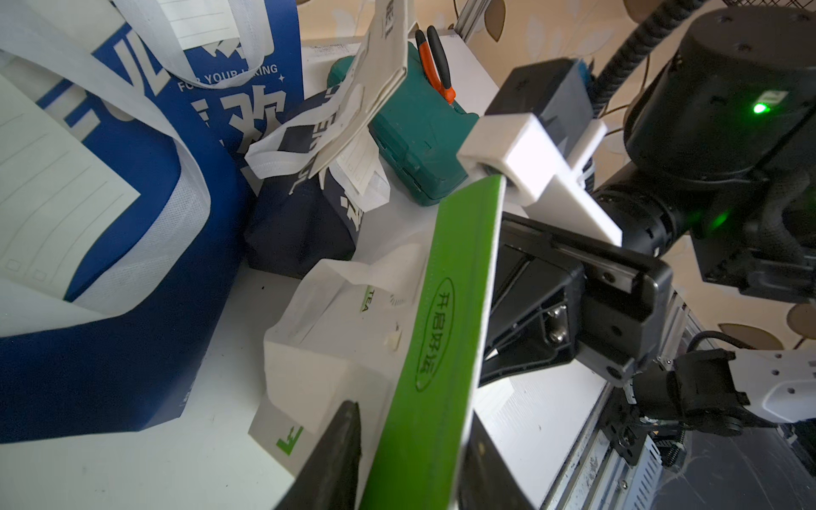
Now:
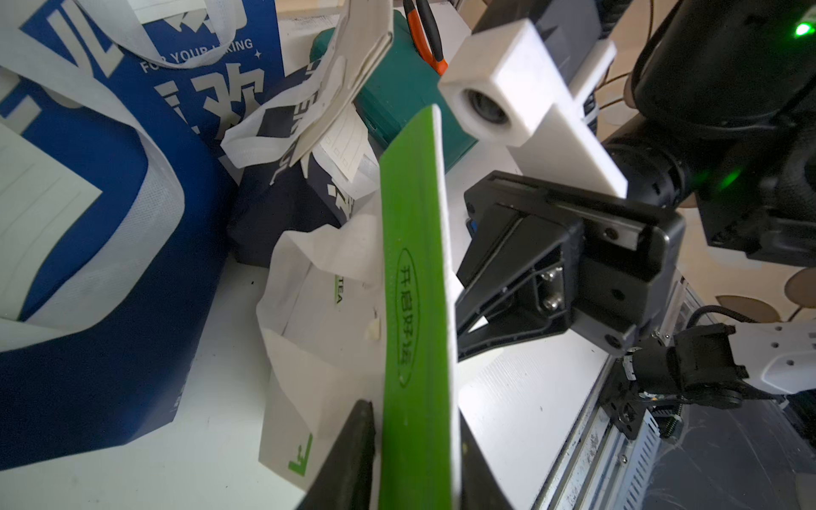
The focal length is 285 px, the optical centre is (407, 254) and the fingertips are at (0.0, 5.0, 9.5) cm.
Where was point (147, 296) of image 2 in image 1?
[171, 291]
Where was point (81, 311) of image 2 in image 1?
[116, 299]
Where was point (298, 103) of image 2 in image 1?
[318, 123]
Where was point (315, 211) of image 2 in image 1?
[328, 220]
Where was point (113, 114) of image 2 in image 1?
[160, 127]
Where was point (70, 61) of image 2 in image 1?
[128, 81]
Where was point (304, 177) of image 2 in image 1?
[320, 189]
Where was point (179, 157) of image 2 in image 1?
[209, 167]
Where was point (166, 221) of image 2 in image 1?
[192, 223]
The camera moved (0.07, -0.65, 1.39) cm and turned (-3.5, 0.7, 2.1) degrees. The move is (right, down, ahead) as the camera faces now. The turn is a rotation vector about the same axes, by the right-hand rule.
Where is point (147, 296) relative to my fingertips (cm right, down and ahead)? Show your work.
In image 1: (171, 291)
Lens distortion: small
With the camera's turn undone = (171, 291) rotated by (3.5, -0.7, -2.1) degrees = (168, 282)
Parallax in x = 168 - 147 = 21 px
Pixels from centre = 168 - 407 = -239 px
Depth = (focal length × move right - pixels from centre × move ahead) / parallax = (285 × 0.07 - (-239) × 1.39) / 21 = (19.95 - (-332.21)) / 21 = 352.16 / 21 = 16.8 cm
Right of the camera ≈ -15.4 cm
Down from the camera ≈ 2.3 cm
Offset = (right, down, depth) - fingertips = (-15.4, 2.3, 16.8) - (0.0, 5.0, 9.5) = (-15.4, -2.7, 7.3) cm
Between the fingers? no
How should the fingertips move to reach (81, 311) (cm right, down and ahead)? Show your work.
In image 1: (116, 299)
Lens distortion: small
With the camera's turn undone = (116, 299) rotated by (3.5, -0.7, -2.1) degrees = (113, 292)
Parallax in x = 113 - 81 = 32 px
Pixels from centre = 113 - 407 = -294 px
Depth = (focal length × move right - pixels from centre × move ahead) / parallax = (285 × 0.07 - (-294) × 1.39) / 32 = (19.95 - (-408.66)) / 32 = 428.61 / 32 = 13.4 cm
Right of the camera ≈ -15.4 cm
Down from the camera ≈ 2.5 cm
Offset = (right, down, depth) - fingertips = (-15.4, 2.5, 13.4) - (0.0, 5.0, 9.5) = (-15.4, -2.5, 3.9) cm
Between the fingers? no
